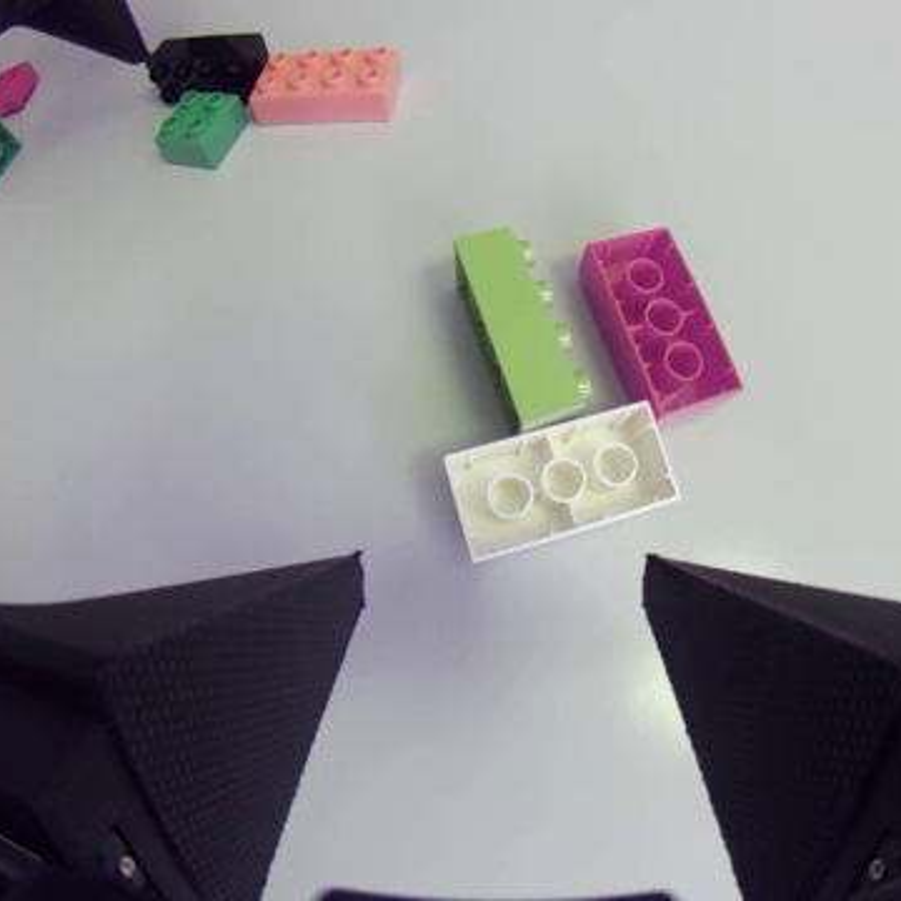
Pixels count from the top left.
Is the long green brick near (x=524, y=339) farther from the camera than the pink brick near (x=319, y=86), or is it the other way around? Reply in plain English.

The pink brick is further away.

Quick check: width of the long green brick near (x=524, y=339)? Roughly is fine. Reply in plain English.

I'd put it at 21 mm.

